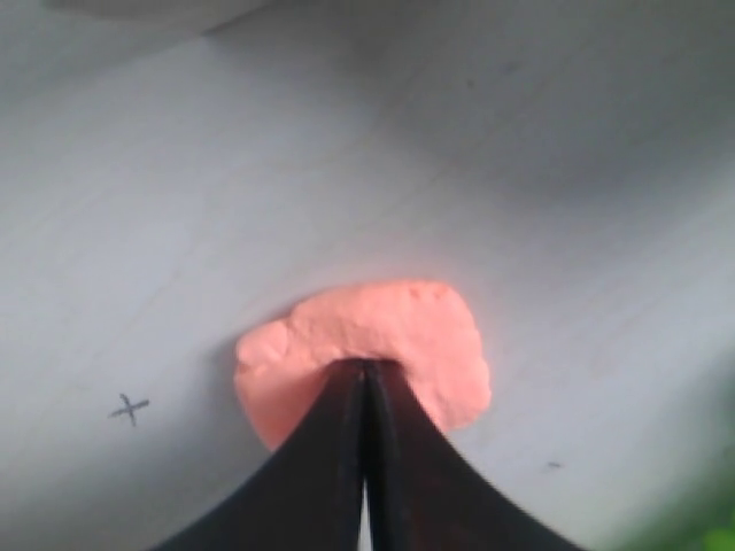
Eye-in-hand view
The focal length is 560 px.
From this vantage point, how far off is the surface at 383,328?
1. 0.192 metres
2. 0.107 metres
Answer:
2
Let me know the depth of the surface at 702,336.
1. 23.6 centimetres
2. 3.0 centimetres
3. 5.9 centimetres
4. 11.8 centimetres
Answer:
4
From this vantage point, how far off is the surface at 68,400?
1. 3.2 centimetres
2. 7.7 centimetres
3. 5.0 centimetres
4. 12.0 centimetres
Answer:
4
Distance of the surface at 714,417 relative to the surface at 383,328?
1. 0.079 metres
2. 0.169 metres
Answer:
1
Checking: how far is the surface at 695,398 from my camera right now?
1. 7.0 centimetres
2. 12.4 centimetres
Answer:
2
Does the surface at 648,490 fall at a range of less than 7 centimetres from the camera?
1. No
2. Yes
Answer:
1
